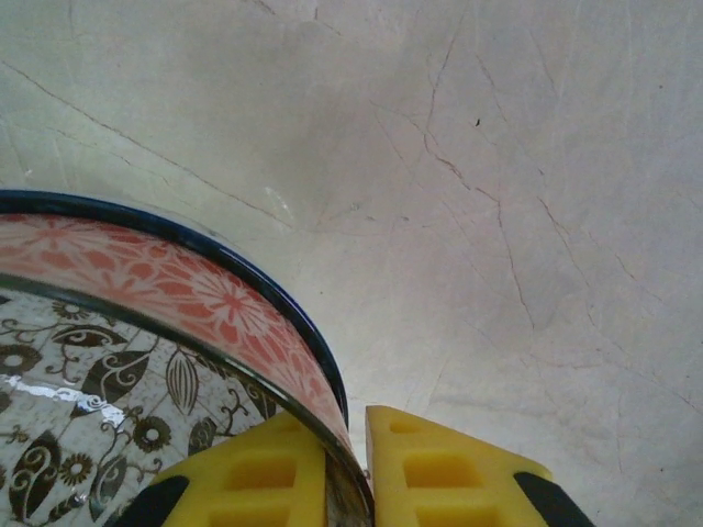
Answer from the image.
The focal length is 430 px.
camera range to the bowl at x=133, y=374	12.6 centimeters
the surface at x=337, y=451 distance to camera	6.9 centimeters
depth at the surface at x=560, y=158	14.3 centimeters
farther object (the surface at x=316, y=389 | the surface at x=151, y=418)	The surface at x=151, y=418
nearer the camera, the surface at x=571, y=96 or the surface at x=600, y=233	The surface at x=571, y=96
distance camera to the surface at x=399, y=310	15.6 centimeters
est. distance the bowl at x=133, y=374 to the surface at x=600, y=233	16.6 centimeters
